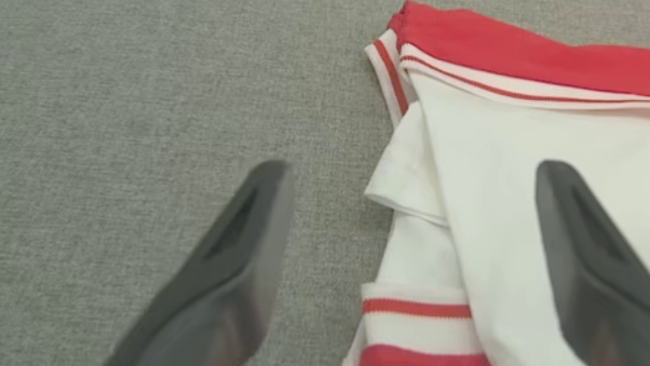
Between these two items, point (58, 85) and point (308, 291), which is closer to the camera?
point (308, 291)

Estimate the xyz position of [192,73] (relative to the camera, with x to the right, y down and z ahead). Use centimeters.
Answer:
(-5.0, -4.3, 23.8)

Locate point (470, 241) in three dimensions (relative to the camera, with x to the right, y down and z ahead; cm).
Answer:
(4.2, 1.7, 17.1)

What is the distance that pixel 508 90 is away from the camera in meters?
0.213

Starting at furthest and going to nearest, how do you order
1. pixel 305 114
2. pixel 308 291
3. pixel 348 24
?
pixel 348 24, pixel 305 114, pixel 308 291

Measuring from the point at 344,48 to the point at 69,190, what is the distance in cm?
11.8

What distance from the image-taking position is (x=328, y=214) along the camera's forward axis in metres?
0.198

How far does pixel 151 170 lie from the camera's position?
0.679 feet

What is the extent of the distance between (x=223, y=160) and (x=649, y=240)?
0.138 meters

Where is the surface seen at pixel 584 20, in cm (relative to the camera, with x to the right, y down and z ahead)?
(12.3, -7.7, 27.3)

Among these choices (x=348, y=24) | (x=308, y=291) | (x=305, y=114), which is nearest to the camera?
(x=308, y=291)

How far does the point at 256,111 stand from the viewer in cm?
22.5

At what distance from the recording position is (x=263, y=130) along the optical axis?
8.64 inches

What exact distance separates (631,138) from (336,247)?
107mm

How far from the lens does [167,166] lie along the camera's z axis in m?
0.208

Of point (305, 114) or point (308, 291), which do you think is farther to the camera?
point (305, 114)

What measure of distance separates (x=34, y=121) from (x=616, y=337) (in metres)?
0.206

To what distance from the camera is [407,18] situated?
0.241m

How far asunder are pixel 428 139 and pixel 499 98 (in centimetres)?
3.8

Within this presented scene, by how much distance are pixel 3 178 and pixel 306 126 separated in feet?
0.325

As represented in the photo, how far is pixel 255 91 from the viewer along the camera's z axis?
23.2 cm

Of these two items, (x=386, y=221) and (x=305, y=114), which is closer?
(x=386, y=221)

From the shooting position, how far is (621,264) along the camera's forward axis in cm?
7.7
